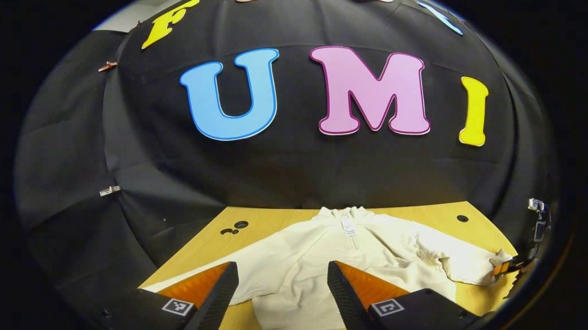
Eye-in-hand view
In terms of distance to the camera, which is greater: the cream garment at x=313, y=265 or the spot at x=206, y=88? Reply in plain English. The spot at x=206, y=88, it's more distant.
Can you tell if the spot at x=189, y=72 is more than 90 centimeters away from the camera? No.
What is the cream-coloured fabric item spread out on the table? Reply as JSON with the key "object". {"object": "garment"}
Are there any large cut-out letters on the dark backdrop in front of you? Yes, there are.
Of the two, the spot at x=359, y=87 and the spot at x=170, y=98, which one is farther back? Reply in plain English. The farther one is the spot at x=170, y=98.
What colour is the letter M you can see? Pink
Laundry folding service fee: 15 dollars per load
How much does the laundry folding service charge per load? 15 dollars
